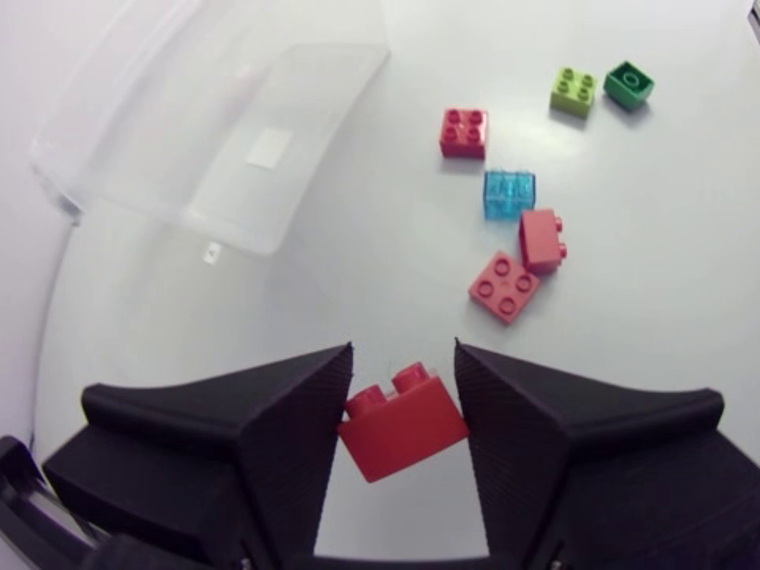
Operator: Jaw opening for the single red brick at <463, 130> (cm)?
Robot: 3.1 centimetres
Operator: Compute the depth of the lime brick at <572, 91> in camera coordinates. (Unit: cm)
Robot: 22.5 centimetres
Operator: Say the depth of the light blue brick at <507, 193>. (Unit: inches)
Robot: 8.0 inches
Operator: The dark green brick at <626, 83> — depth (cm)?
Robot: 21.6 centimetres
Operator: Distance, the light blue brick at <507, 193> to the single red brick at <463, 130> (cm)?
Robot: 6.3 centimetres
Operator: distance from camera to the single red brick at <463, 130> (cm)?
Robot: 23.5 centimetres
